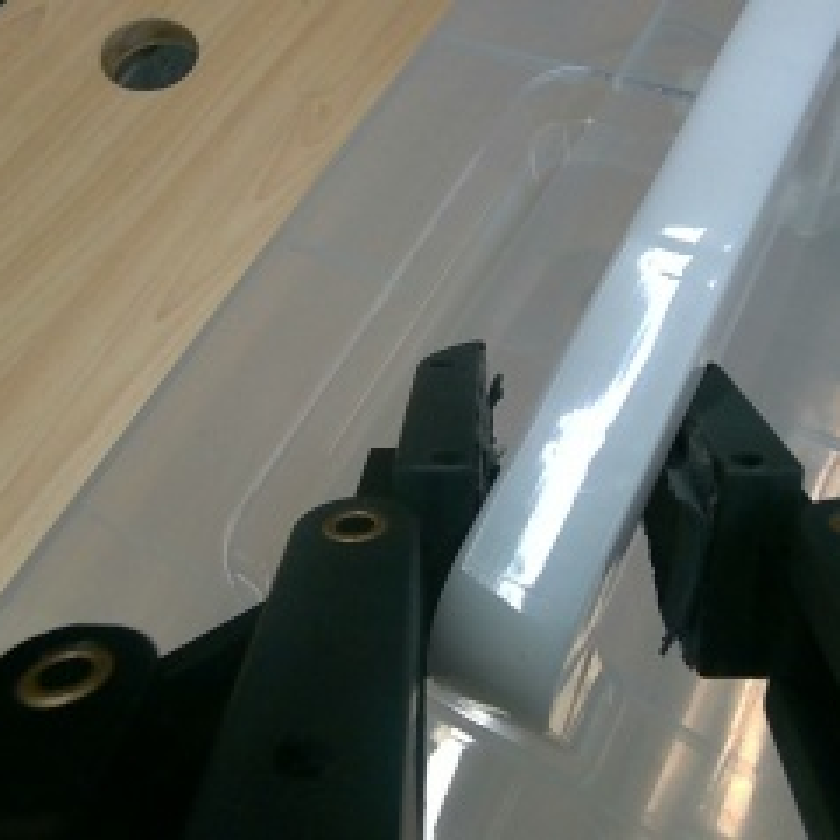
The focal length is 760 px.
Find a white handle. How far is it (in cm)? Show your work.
Pixel: (677, 295)
Opposite edges: (583, 316), (696, 364)
Size in pixels = √((696 − 583)² + (364 − 316)²) = 123 px
True size ≈ 1.5 cm
Depth = focal length × true size / size in pixels = 760 × 1.5 / 123 = 9.3 cm
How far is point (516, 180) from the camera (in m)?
0.381
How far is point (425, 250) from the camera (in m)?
0.362
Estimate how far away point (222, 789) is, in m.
0.048
